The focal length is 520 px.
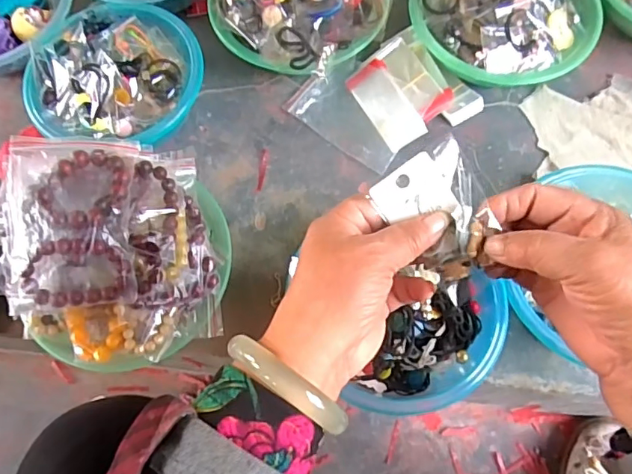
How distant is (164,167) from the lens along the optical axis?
52.5 cm

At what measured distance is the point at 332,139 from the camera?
697mm

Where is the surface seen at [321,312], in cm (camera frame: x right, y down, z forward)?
(0.3, 3.8, 26.1)

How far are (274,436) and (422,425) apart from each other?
1.816 ft

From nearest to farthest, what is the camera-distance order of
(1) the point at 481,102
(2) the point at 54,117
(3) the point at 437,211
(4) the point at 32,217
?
(3) the point at 437,211
(4) the point at 32,217
(2) the point at 54,117
(1) the point at 481,102

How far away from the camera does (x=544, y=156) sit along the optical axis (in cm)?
68.2

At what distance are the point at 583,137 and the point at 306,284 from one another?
22.93 inches

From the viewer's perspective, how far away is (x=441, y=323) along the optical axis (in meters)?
0.56

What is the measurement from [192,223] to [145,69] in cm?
22.9

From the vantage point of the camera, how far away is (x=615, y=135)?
27.45 inches

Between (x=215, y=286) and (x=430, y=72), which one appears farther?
(x=430, y=72)

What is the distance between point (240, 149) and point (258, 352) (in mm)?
470

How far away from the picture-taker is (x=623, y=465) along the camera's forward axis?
0.27m

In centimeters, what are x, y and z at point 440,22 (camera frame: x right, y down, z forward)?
(16.3, -28.2, 68.9)

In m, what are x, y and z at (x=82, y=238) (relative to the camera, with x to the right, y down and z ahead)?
(-0.212, 0.001, 0.462)

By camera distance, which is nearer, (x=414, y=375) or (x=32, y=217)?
(x=32, y=217)

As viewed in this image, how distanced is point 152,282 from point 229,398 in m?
0.28

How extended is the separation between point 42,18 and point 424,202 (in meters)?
0.68

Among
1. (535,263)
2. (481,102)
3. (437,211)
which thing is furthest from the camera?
(481,102)

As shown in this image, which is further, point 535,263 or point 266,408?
point 535,263

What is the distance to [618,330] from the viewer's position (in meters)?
0.26

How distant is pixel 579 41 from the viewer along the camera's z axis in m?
0.68

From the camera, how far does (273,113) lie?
0.71 metres
